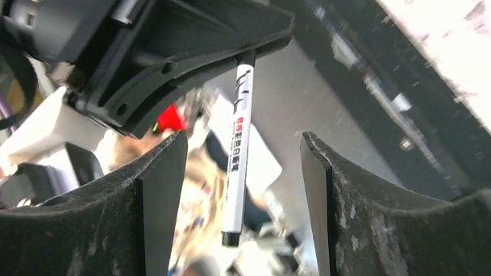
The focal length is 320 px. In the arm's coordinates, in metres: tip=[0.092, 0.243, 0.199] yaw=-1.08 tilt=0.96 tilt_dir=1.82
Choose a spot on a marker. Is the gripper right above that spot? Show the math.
Marker: at (238, 157)
Going straight down, the gripper lands at: (452, 26)
Offset right in the picture ≈ -0.007 m
Offset up in the picture ≈ -0.022 m
Picture right, in the arm's axes = (cos(yaw), sin(yaw)) = (cos(-1.08), sin(-1.08)) = (0.471, -0.882)
Picture up, in the arm's axes = (-sin(yaw), cos(yaw)) = (0.882, 0.471)
Move = offset right × picture right + offset up × picture up = -0.007 × (0.471, -0.882) + (-0.022) × (0.882, 0.471) = (-0.023, -0.004) m
Goal = tip + move = (0.092, 0.243) + (-0.023, -0.004) = (0.069, 0.239) m
Length of the move = √((-0.023)² + (-0.004)²) = 0.023 m
Lined up (within 0.02 m)? 0.023 ≥ 0.02, so no
